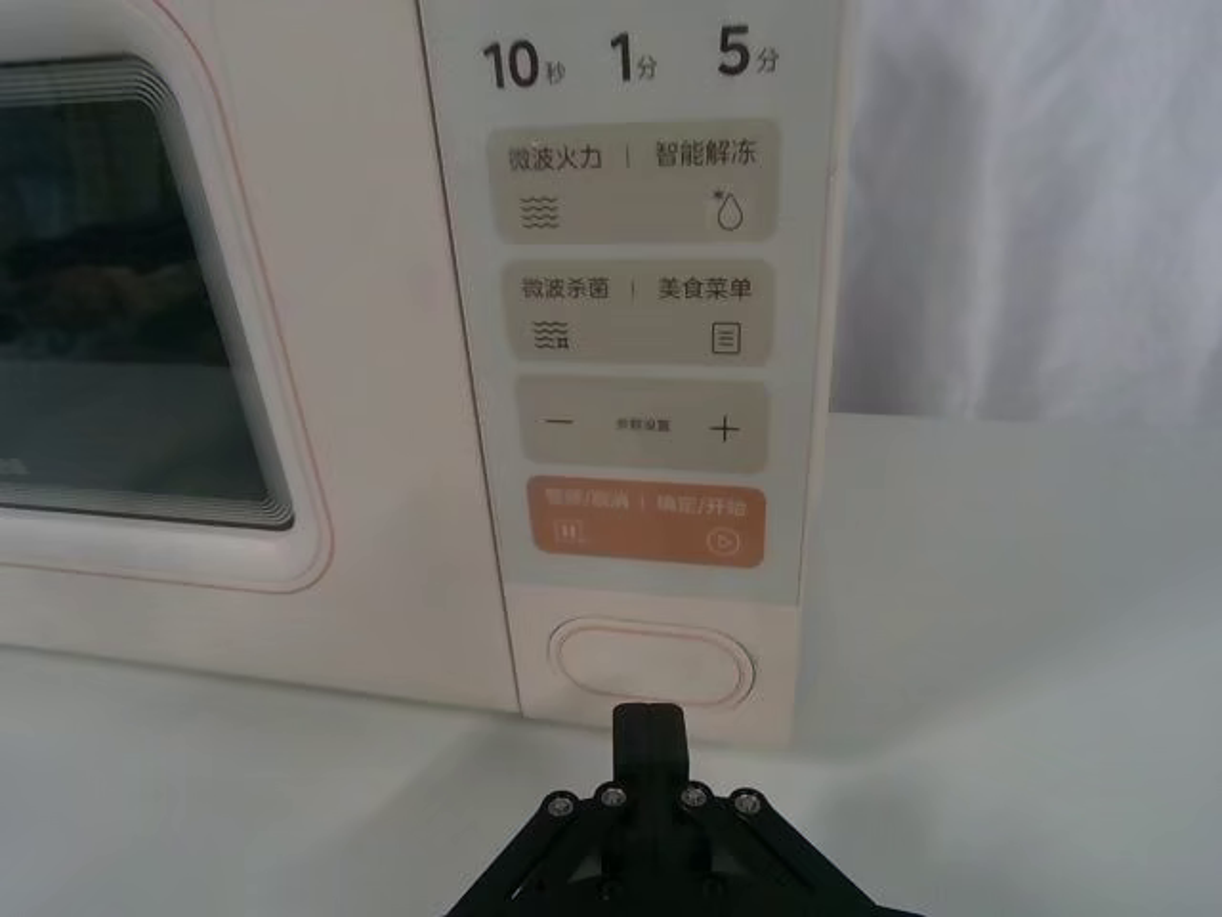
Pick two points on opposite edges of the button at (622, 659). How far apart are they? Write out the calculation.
True span ~ 5.7 cm
Edge pixels: (550, 652), (753, 673)
Span in pixels = sqrt((753 - 550)**2 + (673 - 652)**2) = 204 px
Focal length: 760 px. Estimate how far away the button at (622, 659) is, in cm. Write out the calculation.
Depth = focal length * true span / span in pixels = 760 * 5.7 / 204 = 21.2 cm
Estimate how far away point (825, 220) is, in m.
0.14
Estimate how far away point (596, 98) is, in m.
0.14
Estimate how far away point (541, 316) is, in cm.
16.6
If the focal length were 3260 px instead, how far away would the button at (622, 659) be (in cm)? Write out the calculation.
Depth = focal length * true span / span in pixels = 3260 * 5.7 / 204 = 91.1 cm
